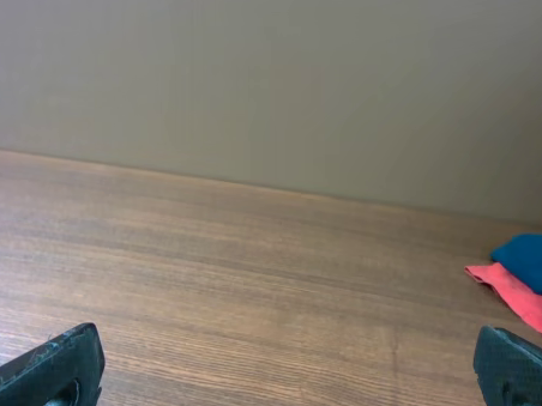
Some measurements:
What's the range from the camera to the surface at x=288, y=226? Give it in centimetres. Round it.
=> 52
Which is the far one, the surface at x=399, y=247 or the surface at x=519, y=391?
=> surface at x=399, y=247
Report the depth value at the surface at x=1, y=22. Give it in centimetres. Round it.
=> 58
I need the actual distance from the surface at x=166, y=76 to the surface at x=399, y=247, not the on-screen one. Give it in centimetres. Round it.
=> 40
Based on this photo, what's the distance between the surface at x=25, y=224 and the surface at x=415, y=74? Give it in centimetres. Round it.
=> 52
